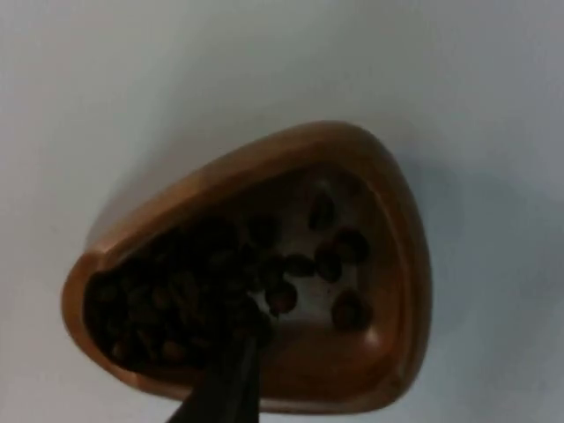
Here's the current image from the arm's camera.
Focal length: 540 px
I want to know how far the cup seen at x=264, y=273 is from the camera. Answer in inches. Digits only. 5.8
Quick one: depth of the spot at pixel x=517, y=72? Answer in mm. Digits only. 143
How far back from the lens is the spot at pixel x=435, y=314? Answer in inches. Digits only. 6.1
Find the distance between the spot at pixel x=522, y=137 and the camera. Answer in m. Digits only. 0.146
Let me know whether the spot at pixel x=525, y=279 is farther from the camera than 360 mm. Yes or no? no
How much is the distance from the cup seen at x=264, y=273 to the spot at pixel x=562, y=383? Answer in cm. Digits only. 9.4
